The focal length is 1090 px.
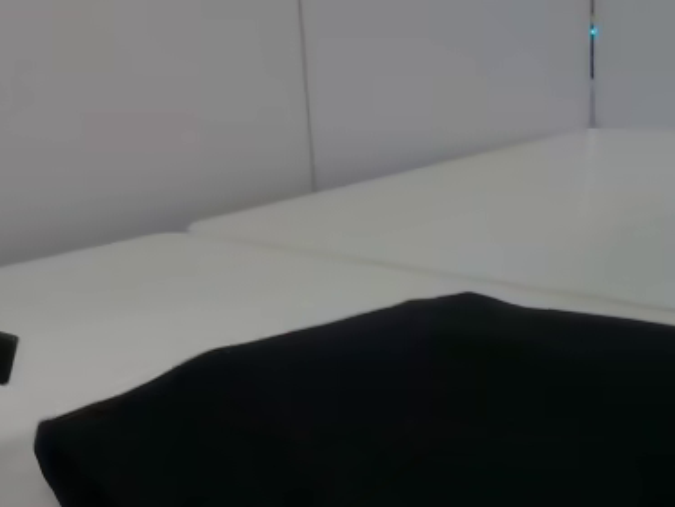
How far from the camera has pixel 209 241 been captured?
0.855 meters

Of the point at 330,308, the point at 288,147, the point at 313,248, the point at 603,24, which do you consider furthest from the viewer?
the point at 603,24

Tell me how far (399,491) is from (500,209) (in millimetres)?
526

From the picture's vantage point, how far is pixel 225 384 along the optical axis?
49.8 centimetres

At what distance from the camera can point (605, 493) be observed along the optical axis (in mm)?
360

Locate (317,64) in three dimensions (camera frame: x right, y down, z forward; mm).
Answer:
(-19, -180, 1047)

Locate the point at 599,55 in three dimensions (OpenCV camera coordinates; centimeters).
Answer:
(29.6, -22.4, 125.4)

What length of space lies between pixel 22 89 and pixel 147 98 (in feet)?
0.363

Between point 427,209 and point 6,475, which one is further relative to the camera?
point 427,209

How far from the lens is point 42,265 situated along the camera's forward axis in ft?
2.664

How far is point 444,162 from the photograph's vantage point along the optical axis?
1.170 metres

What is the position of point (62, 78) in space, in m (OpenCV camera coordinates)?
(-0.223, -0.142, 0.894)

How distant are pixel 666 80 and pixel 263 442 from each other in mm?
894

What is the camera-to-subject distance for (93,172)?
3.029 ft

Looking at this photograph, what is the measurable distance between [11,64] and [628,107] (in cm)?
69.3

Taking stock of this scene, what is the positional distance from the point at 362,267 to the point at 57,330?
0.206 m

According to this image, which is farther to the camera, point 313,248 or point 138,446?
point 313,248

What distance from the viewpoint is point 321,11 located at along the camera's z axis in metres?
1.040

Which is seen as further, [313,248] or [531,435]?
[313,248]

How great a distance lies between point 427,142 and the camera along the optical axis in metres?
1.149

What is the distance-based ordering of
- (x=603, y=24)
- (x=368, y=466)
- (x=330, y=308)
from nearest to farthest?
(x=368, y=466), (x=330, y=308), (x=603, y=24)

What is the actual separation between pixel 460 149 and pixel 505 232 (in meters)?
0.393

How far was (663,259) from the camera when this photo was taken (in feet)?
2.240
